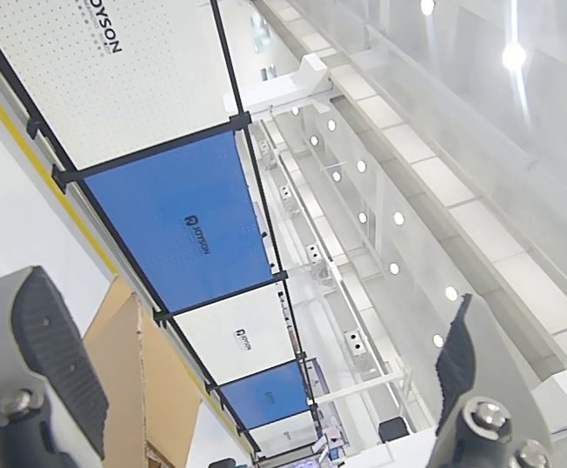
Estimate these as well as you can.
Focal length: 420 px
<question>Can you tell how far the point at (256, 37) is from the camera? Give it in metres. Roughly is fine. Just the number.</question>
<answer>9.4</answer>
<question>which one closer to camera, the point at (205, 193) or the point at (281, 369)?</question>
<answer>point at (205, 193)</answer>
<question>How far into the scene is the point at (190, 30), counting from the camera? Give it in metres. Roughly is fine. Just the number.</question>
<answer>2.1</answer>
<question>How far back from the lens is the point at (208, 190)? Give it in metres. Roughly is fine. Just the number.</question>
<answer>2.7</answer>
